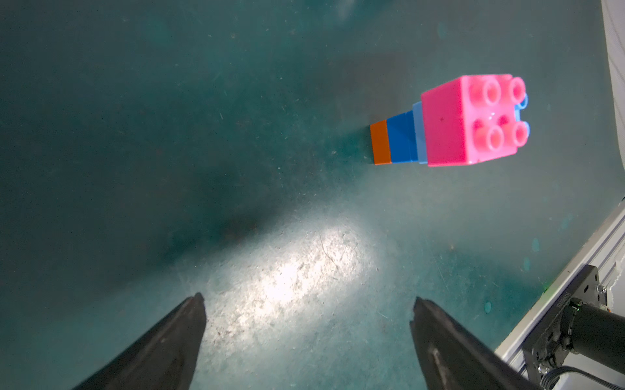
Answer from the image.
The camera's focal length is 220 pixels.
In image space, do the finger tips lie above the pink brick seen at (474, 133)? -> No.
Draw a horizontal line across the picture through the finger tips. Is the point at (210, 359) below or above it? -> In the picture, the point at (210, 359) is below the finger tips.
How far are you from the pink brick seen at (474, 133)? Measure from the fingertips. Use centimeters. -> It's 9.6 centimeters.
